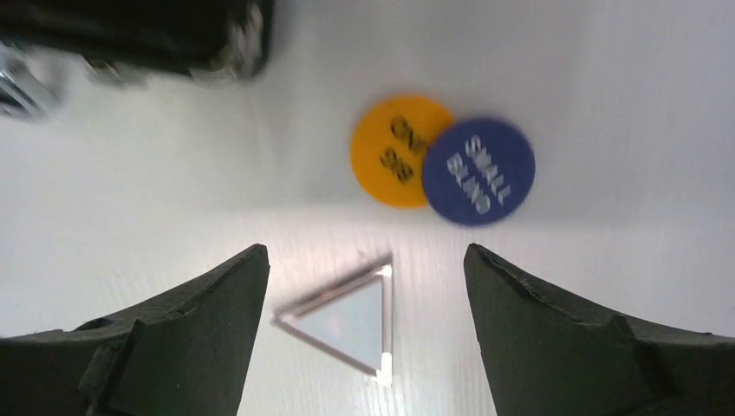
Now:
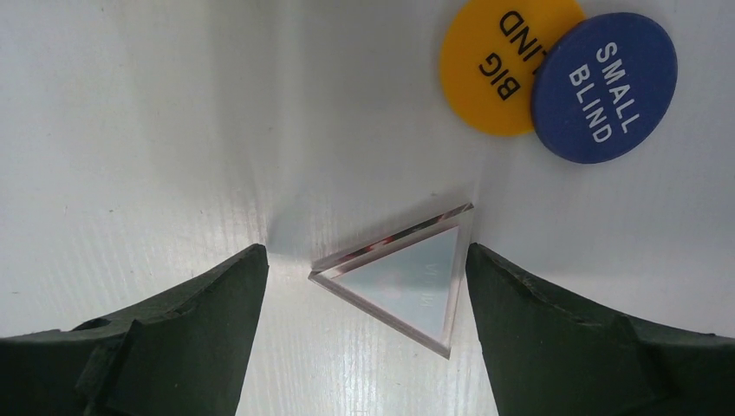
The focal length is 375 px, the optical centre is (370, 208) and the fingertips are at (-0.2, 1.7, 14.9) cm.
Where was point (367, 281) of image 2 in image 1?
[317, 323]
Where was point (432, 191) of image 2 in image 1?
[359, 251]
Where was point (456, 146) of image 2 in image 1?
[373, 216]
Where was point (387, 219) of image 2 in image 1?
[329, 273]
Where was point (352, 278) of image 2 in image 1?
[305, 321]
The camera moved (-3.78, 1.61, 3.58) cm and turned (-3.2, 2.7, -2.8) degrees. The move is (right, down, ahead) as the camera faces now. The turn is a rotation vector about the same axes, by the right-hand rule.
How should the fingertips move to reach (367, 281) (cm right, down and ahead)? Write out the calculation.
Match in image 1: (317, 323)
Lens distortion: small
Without the rotation = (317, 323) rotated by (3.2, -2.7, 2.8) degrees = (295, 298)
Shift in x = 295 - 367 = -72 px
Pixels from centre = 295 - 370 = -75 px
Depth = (focal length * move right - pixels from centre * move ahead) / shift = (375 * (-3.78) - (-75) * 3.58) / (-72) = (-1417.5 - (-268.5)) / (-72) = -1149 / (-72) = 16.0 cm
Right of the camera = (x - centre x) * depth / focal length = (367 - 370) * 16.0 / 375 = -0.1 cm
Down from the camera = (y - centre y) * depth / focal length = (281 - 208) * 16.0 / 375 = 3.1 cm
Offset = (right, down, depth) - fingertips = (-0.1, 3.1, 16.0) - (-0.2, 1.7, 14.9) = (0.1, 1.4, 1.1) cm
Between the fingers? maybe
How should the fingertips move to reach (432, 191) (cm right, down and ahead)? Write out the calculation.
Match in image 1: (359, 251)
Lens distortion: small
Without the rotation = (359, 251) rotated by (3.2, -2.7, 2.8) degrees = (340, 229)
Shift in x = 340 - 432 = -92 px
Pixels from centre = 340 - 370 = -30 px
Depth = (focal length * move right - pixels from centre * move ahead) / shift = (375 * (-3.78) - (-30) * 3.58) / (-92) = (-1417.5 - (-107.4)) / (-92) = -1310.1 / (-92) = 14.2 cm
Right of the camera = (x - centre x) * depth / focal length = (432 - 370) * 14.2 / 375 = 2.3 cm
Down from the camera = (y - centre y) * depth / focal length = (191 - 208) * 14.2 / 375 = -0.6 cm
Offset = (right, down, depth) - fingertips = (2.3, -0.6, 14.2) - (-0.2, 1.7, 14.9) = (2.5, -2.3, -0.7) cm
Between the fingers? no
